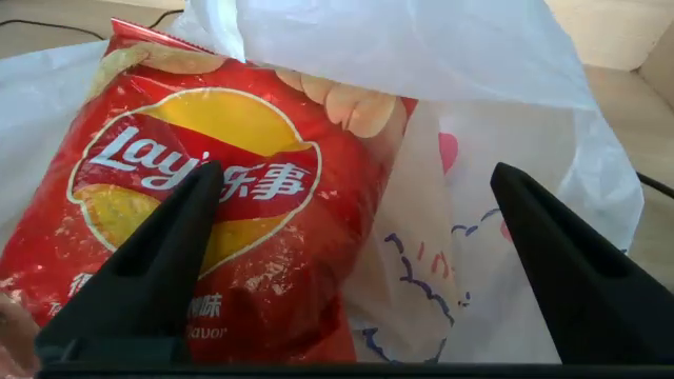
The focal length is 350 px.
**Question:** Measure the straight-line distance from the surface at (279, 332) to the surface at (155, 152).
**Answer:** Around 74 millimeters.

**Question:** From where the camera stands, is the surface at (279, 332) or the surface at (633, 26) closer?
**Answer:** The surface at (279, 332) sits closer.

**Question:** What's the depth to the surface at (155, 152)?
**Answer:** Roughly 119 millimeters from the viewpoint.

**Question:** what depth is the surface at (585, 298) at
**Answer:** Maybe 74 millimeters.

